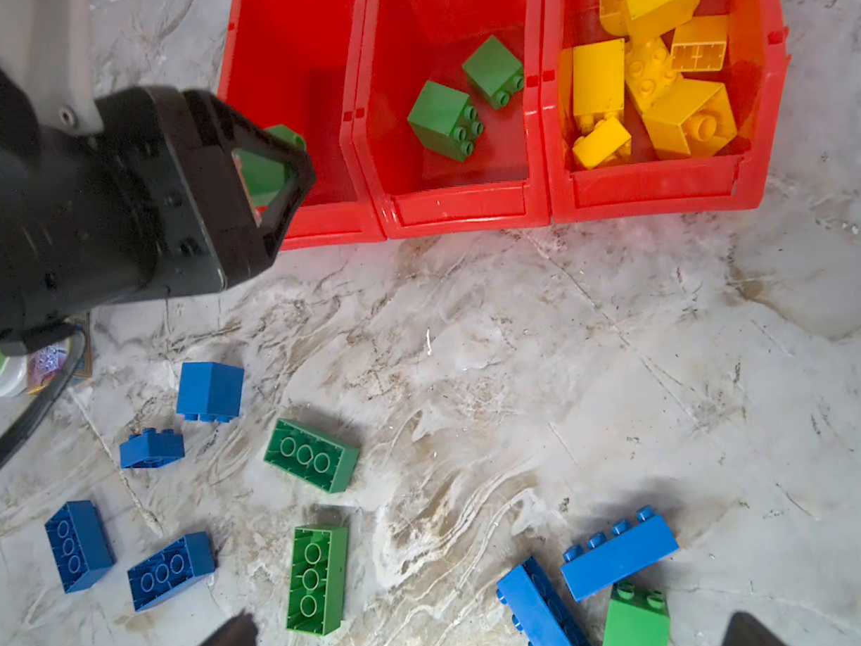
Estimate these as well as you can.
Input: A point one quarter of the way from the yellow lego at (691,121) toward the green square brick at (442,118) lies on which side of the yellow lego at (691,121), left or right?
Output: left
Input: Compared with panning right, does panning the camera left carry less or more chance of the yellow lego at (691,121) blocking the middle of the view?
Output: less
